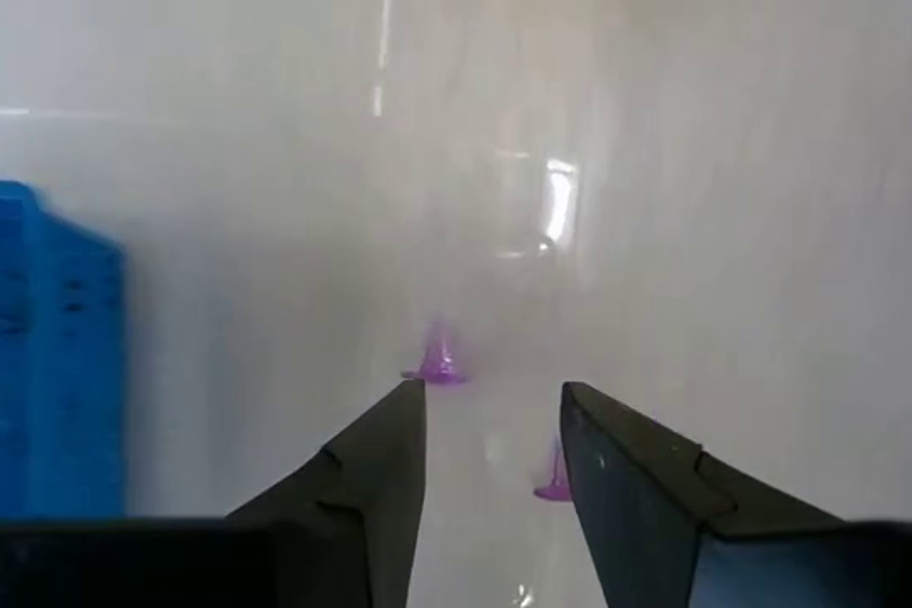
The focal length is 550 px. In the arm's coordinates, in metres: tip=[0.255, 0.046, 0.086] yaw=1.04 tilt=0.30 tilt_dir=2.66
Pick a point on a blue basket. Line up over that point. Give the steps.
Blue basket: at (10, 277)
Where the gripper would land: (478, 350)
Gap right in the image ~ -0.165 m
Gap up in the image ~ 0.027 m
Image right, in the arm's axes = (cos(yaw), sin(yaw)) = (cos(1.04), sin(1.04)) = (0.506, 0.862)
Image up, in the arm's axes = (-sin(yaw), cos(yaw)) = (-0.862, 0.506)
Move = gap right * image right + gap up * image up = -0.165 * (0.506, 0.862) + 0.027 * (-0.862, 0.506) = (-0.107, -0.129) m
New position = tip + move = (0.255, 0.046) + (-0.107, -0.129) = (0.148, -0.083) m
Distance to move = sqrt((-0.107)**2 + (-0.129)**2) = 0.168 m
Already lined up (within 0.02 m)? 0.168 >= 0.02, so no
